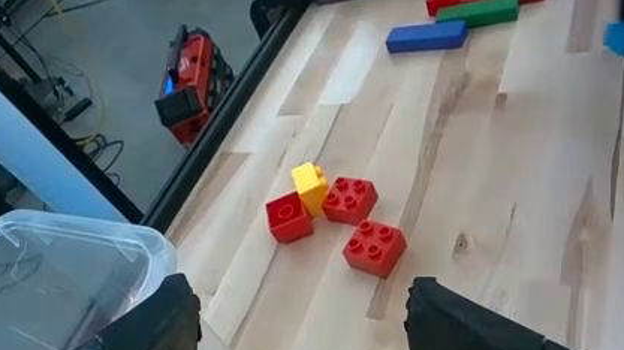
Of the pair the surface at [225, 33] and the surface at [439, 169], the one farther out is the surface at [225, 33].
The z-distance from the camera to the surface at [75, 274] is 311mm.
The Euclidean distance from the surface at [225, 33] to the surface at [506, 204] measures 2654mm.
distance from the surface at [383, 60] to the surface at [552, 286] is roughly 300mm
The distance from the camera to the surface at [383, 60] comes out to 526mm.
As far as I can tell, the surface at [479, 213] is 355mm from the camera.
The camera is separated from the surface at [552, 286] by 301mm.
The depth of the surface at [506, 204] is 352mm.
